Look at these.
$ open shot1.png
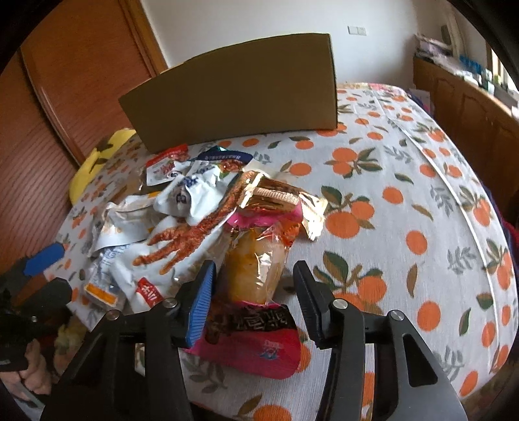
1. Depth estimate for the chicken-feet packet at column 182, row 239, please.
Approx. 14.3 cm
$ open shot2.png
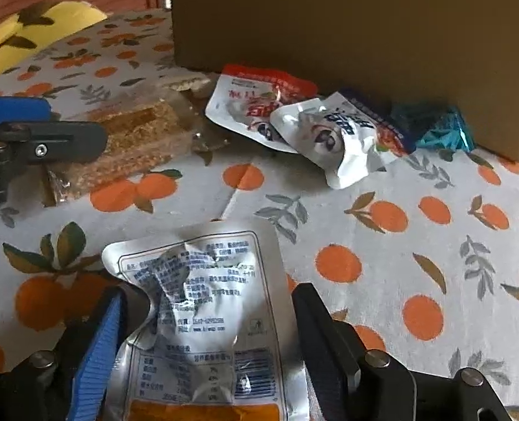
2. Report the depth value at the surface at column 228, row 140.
Approx. 18.1 cm
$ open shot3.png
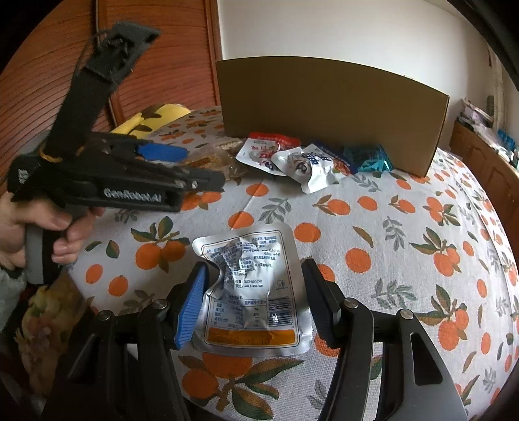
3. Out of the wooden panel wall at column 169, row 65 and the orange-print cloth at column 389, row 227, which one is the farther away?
The wooden panel wall
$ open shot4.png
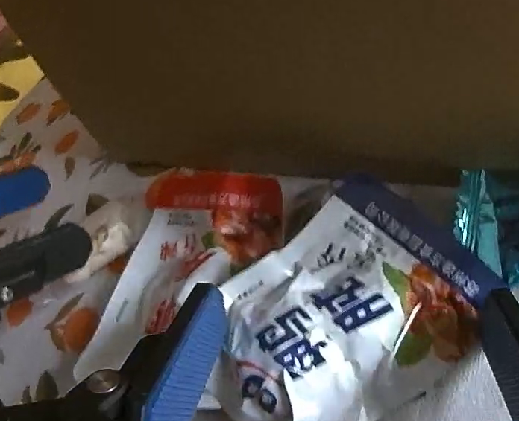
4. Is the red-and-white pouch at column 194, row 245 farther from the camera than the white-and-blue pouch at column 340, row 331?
Yes
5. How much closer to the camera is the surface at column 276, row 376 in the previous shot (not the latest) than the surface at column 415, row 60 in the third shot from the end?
12.4 cm
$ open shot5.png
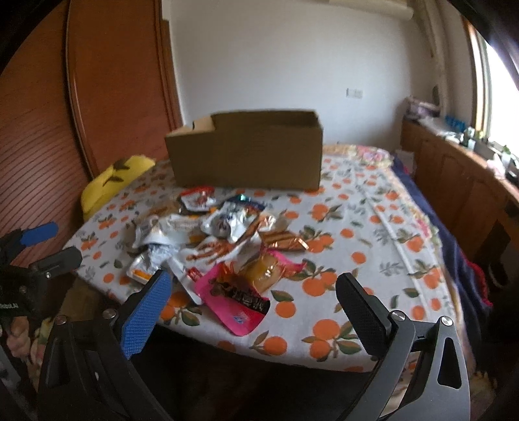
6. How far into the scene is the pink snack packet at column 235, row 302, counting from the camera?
Approx. 19.0 cm
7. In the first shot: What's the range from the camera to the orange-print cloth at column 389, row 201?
Approx. 13.9 cm
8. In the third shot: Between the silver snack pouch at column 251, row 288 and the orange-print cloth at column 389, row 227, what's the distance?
Approx. 13.0 cm
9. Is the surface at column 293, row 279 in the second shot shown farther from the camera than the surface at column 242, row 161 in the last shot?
No
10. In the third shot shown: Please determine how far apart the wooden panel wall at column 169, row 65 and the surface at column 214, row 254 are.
Approx. 98.7 cm
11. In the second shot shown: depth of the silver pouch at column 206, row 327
Approx. 10.2 cm
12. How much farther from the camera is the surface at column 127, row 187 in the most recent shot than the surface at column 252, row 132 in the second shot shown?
29.9 cm
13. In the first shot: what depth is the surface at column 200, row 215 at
Approx. 14.8 cm
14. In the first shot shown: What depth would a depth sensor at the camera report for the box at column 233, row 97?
Approx. 21.0 cm
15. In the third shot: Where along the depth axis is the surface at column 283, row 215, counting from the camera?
Approx. 16.3 cm
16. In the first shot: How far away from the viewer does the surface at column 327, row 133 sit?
Approx. 21.9 cm
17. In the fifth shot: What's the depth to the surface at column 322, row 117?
Approx. 183.7 cm
